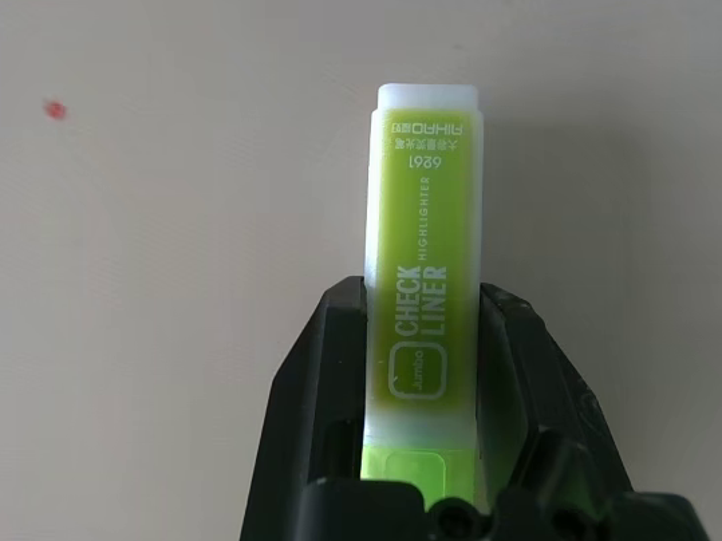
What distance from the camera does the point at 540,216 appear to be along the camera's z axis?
5.04 inches

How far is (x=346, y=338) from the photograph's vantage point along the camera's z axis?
0.296 ft

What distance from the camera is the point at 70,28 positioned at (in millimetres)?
147

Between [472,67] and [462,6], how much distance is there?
17 mm

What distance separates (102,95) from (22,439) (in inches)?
3.62

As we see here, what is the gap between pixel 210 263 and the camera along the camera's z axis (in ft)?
0.45

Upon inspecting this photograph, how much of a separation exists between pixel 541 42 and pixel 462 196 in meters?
0.05

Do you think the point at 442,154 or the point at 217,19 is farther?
the point at 217,19

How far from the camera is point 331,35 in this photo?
138 millimetres

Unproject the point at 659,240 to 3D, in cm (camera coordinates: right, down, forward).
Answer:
(7.2, -0.7, 12.4)

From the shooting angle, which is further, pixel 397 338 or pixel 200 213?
pixel 200 213

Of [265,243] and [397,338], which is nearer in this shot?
[397,338]

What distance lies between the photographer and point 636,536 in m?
0.06

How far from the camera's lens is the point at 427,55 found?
135mm

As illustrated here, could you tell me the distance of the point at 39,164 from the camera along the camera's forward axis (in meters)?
0.14

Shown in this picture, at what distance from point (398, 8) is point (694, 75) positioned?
2.97 inches

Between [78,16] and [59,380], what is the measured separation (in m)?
0.10

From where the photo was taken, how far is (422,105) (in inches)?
4.40

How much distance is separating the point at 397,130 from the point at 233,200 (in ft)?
0.16

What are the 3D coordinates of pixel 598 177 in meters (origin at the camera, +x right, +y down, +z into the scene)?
(0.058, -0.023, 0.127)

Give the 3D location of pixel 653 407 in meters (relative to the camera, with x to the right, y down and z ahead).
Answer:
(0.069, 0.032, 0.120)
